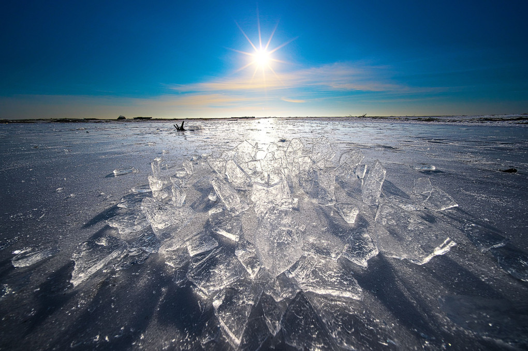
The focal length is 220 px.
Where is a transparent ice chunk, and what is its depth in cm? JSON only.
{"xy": [408, 235], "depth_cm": 50.9}
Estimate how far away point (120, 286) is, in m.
0.404
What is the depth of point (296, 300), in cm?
37.6
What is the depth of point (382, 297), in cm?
38.2
